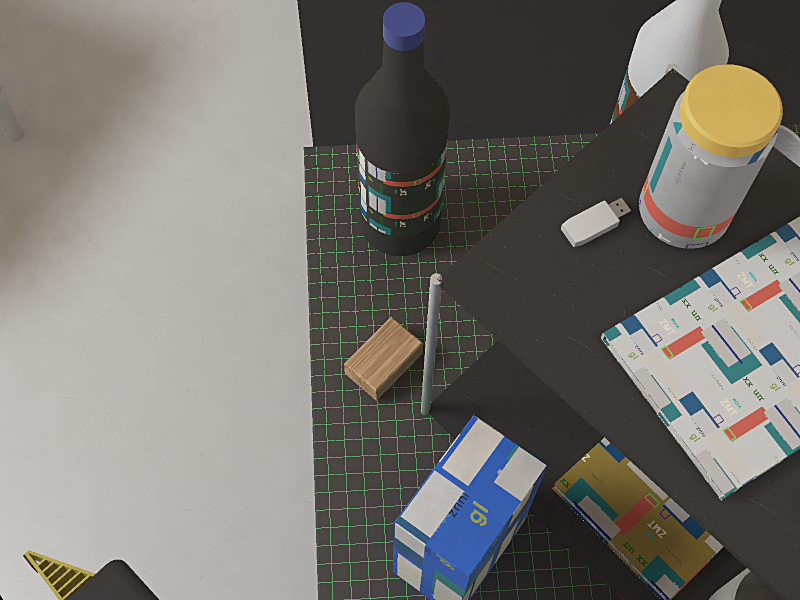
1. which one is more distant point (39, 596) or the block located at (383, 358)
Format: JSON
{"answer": "point (39, 596)"}
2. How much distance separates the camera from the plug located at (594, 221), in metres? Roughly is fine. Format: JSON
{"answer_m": 0.81}
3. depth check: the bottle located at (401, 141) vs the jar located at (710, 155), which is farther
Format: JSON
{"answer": "bottle"}
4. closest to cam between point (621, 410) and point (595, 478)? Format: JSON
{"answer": "point (621, 410)"}
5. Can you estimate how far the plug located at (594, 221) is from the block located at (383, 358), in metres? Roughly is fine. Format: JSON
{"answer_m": 0.29}
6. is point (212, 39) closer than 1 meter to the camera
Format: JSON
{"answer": false}
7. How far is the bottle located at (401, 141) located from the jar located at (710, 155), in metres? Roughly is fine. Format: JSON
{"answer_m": 0.29}
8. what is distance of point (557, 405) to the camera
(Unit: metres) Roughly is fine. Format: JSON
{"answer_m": 1.04}
